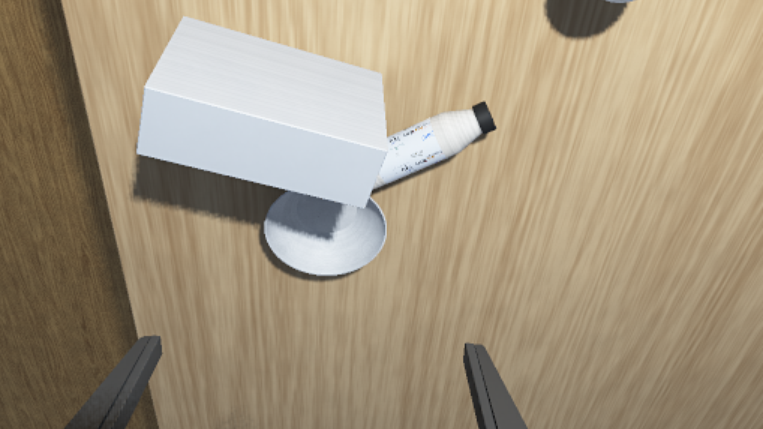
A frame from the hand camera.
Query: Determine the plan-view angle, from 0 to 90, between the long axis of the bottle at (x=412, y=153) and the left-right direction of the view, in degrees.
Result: 27°
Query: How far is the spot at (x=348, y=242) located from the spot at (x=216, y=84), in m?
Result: 0.28 metres
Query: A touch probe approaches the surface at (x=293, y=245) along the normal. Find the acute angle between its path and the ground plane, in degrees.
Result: 40°
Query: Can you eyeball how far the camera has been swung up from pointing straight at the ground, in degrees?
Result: 39°
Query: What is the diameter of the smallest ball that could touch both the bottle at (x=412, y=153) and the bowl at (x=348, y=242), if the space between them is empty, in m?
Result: 0.01 metres
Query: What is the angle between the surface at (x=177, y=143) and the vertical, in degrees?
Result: 90°
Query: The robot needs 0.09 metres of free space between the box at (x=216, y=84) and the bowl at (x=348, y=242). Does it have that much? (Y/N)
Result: N
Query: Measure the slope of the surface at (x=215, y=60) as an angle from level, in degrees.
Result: 90°
